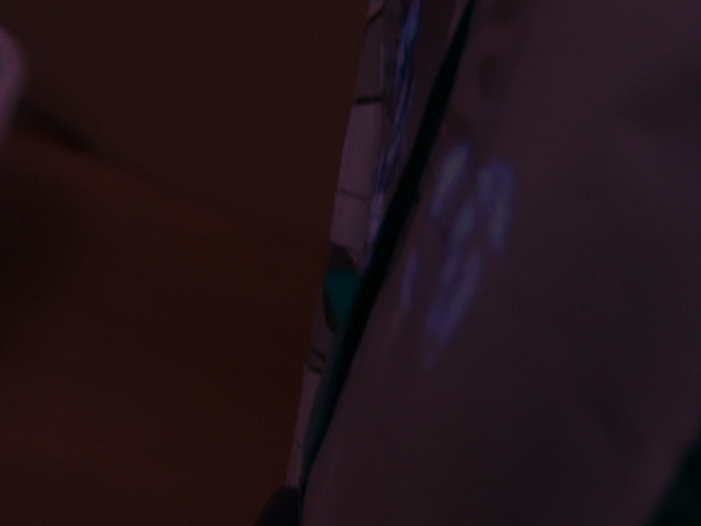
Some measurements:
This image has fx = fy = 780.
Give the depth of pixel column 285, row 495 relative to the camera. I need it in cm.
roughly 8.9cm

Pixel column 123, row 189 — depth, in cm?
roughly 42.9cm

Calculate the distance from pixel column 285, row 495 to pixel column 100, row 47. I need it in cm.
roughly 34.9cm

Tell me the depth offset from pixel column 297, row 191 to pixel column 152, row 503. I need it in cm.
roughly -12.7cm

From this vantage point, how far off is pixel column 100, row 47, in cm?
roughly 38.8cm

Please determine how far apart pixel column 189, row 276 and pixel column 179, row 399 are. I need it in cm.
roughly 7.5cm

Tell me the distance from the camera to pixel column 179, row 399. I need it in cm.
roughly 36.7cm

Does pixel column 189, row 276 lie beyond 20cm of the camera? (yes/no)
yes

